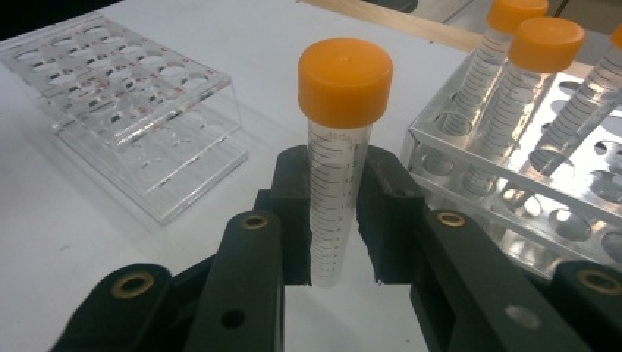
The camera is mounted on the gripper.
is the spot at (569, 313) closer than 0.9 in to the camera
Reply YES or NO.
NO
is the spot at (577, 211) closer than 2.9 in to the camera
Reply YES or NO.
NO
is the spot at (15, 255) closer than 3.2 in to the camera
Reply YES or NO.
NO
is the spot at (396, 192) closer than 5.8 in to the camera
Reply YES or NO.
YES
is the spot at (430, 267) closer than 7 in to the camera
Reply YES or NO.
YES
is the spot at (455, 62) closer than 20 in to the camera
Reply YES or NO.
YES
